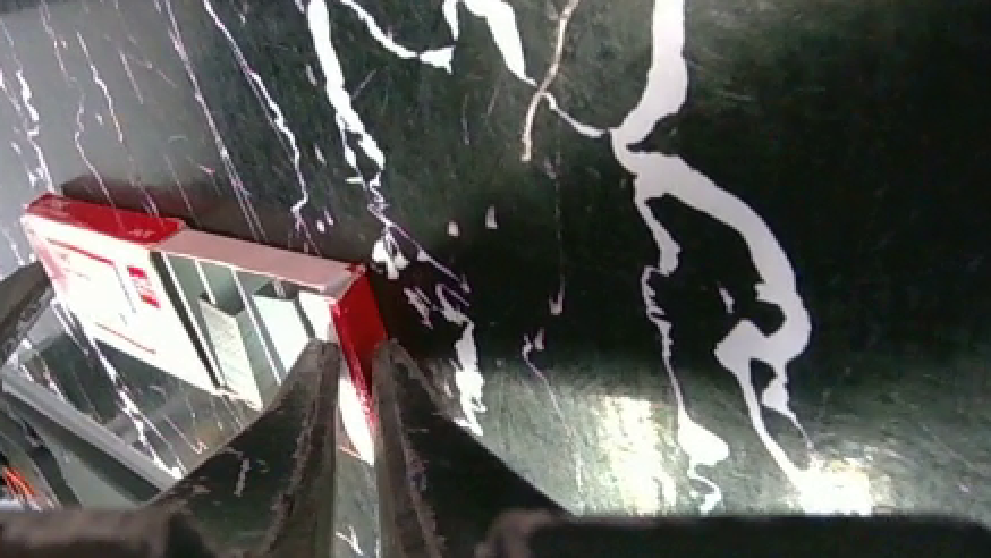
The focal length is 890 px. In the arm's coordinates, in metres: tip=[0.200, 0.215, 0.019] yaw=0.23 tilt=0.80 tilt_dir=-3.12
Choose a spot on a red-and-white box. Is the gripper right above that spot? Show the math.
Red-and-white box: at (221, 314)
Going straight down, the gripper lands at: (394, 339)
Gap right in the picture ≈ -0.037 m
Gap up in the picture ≈ -0.014 m (measured parallel to the ground, though from here the point appears above the landing spot)
Picture right, in the arm's axes = (cos(yaw), sin(yaw)) = (cos(0.23), sin(0.23)) = (0.974, 0.228)
Picture up, in the arm's axes = (-sin(yaw), cos(yaw)) = (-0.228, 0.974)
Move = gap right · picture right + gap up · picture up = -0.037 · (0.974, 0.228) + (-0.014) · (-0.228, 0.974) = (-0.033, -0.022) m
New position = tip + move = (0.200, 0.215) + (-0.033, -0.022) = (0.167, 0.193) m
Distance to move = √((-0.033)² + (-0.022)²) = 0.040 m
Lined up (within 0.02 m)? 0.040 ≥ 0.02, so no
